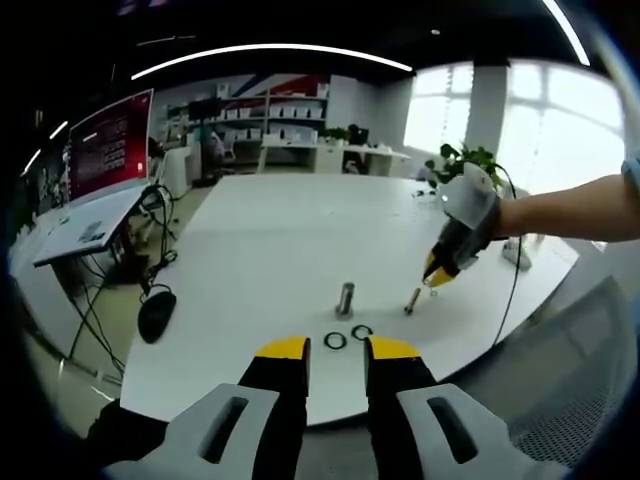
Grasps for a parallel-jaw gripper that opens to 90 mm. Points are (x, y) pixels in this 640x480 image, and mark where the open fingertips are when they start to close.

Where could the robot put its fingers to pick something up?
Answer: [[333, 298], [358, 299]]

